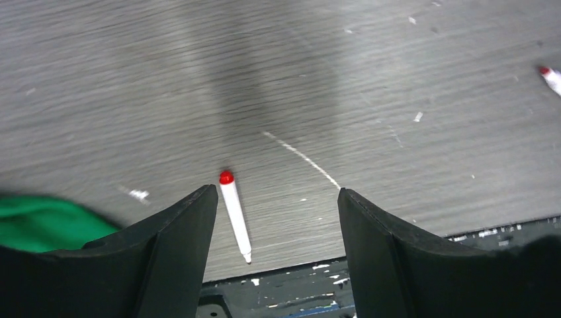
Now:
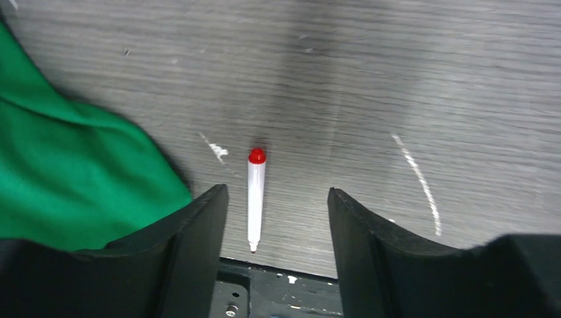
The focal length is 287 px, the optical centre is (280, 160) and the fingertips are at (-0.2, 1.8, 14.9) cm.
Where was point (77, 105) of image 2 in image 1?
[6, 199]
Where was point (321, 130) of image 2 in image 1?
[209, 149]
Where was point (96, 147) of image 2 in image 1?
[32, 230]
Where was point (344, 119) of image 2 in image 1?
[222, 134]
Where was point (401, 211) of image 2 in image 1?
[306, 189]
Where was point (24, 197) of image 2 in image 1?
out of view
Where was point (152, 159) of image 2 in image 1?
[85, 222]
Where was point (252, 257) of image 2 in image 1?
[216, 274]
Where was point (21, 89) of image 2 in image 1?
out of view
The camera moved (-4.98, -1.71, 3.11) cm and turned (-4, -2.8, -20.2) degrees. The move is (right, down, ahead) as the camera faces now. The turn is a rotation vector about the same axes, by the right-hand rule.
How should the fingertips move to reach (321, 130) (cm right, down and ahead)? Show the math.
Same point in image 1: (209, 149)
Lens distortion: small
With the camera's turn undone = (209, 149) rotated by (4, 2.8, 20.2) degrees = (235, 108)
Parallax in x = 235 - 321 = -86 px
Pixels from centre = 235 - 280 = -45 px
Depth = (focal length · move right - pixels from centre · move ahead) / parallax = (287 · (-4.98) - (-45) · 3.11) / (-86) = (-1429.26 - (-139.95)) / (-86) = -1289.31 / (-86) = 15.0 cm
Right of the camera = (x - centre x) · depth / focal length = (321 - 280) · 15.0 / 287 = 2.1 cm
Down from the camera = (y - centre y) · depth / focal length = (130 - 160) · 15.0 / 287 = -1.6 cm
Offset = (right, down, depth) - fingertips = (2.1, -1.6, 15.0) - (-0.2, 1.8, 14.9) = (2.3, -3.4, 0.1) cm
Between the fingers? no
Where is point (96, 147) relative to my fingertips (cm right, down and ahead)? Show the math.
Same point in image 1: (32, 230)
Lens distortion: small
With the camera's turn undone = (32, 230) rotated by (4, 2.8, 20.2) degrees = (51, 124)
Parallax in x = 51 - 96 = -45 px
Pixels from centre = 51 - 280 = -229 px
Depth = (focal length · move right - pixels from centre · move ahead) / parallax = (287 · (-4.98) - (-229) · 3.11) / (-45) = (-1429.26 - (-712.19)) / (-45) = -717.07 / (-45) = 15.9 cm
Right of the camera ≈ -10.3 cm
Down from the camera ≈ -0.8 cm
Offset = (right, down, depth) - fingertips = (-10.3, -0.8, 15.9) - (-0.2, 1.8, 14.9) = (-10.1, -2.6, 1.0) cm
Between the fingers? no
